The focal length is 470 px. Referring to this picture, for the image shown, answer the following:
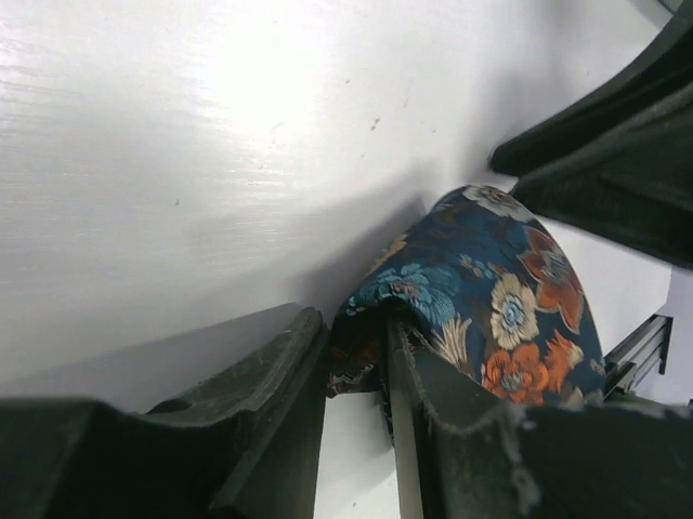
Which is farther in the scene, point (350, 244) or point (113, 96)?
point (350, 244)

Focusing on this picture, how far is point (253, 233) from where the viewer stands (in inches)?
5.44

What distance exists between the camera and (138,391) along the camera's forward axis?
121 mm

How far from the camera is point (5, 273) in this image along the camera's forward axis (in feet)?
0.322

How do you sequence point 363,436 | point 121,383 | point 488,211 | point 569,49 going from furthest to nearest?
point 569,49
point 363,436
point 488,211
point 121,383

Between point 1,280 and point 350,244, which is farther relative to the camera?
point 350,244

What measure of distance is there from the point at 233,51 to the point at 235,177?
0.033 m

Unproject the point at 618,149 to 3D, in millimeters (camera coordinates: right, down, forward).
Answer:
(104, -42, 174)

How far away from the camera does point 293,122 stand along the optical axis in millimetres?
142

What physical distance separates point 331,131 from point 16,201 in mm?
89

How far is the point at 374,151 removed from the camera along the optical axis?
0.554ft

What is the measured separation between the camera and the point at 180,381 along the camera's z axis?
0.424ft

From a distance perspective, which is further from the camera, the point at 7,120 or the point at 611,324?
the point at 611,324

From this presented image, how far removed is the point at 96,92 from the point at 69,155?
0.049ft

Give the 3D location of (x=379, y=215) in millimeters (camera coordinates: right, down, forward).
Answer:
(13, -16, 176)

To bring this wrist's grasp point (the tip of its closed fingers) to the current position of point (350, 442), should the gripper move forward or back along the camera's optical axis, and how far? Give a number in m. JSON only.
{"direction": "forward", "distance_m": 0.037}

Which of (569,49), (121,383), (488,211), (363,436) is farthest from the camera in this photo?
(569,49)

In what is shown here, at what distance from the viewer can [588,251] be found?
14.22 inches

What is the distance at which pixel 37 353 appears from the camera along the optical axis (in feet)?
0.342

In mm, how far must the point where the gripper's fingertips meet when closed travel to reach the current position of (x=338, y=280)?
21

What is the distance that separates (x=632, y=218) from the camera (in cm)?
18.6

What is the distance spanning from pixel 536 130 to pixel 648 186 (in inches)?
2.38

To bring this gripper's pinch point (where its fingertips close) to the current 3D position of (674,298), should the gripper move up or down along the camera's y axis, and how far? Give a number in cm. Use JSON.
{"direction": "down", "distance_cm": 4.2}

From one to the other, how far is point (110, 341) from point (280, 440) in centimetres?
5.8

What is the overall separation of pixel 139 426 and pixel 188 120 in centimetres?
9.6

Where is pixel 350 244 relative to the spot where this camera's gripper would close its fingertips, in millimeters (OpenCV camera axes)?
(-2, -23, 18)

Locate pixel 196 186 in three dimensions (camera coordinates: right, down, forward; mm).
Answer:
(-39, -19, 124)
